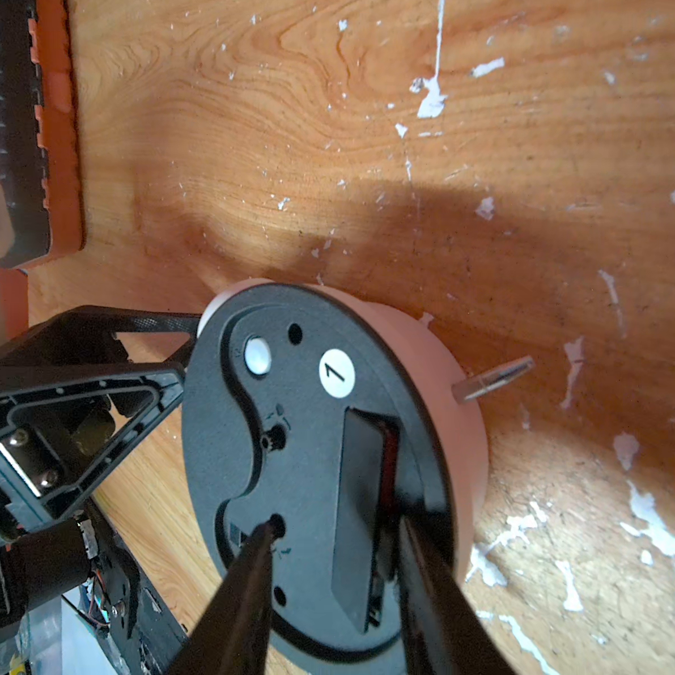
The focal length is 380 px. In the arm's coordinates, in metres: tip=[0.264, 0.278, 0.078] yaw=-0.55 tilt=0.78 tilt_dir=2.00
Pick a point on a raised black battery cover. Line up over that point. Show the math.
Raised black battery cover: pixel (361, 502)
Going straight down, the gripper lands at: (364, 527)
Error right in the image ≈ -0.001 m
Error up in the image ≈ 0.005 m
Image right, in the arm's axes = (cos(yaw), sin(yaw)) = (cos(-0.55), sin(-0.55)) = (0.853, -0.523)
Image up, in the arm's axes = (-sin(yaw), cos(yaw)) = (0.523, 0.853)
Move = error right × image right + error up × image up = -0.001 × (0.853, -0.523) + 0.005 × (0.523, 0.853) = (0.002, 0.005) m
Goal = tip + move = (0.264, 0.278) + (0.002, 0.005) = (0.266, 0.283) m
Length of the move = √(0.002² + 0.005²) = 0.005 m
Lined up to begin with (within 0.02 m)? 0.005 < 0.02, so yes
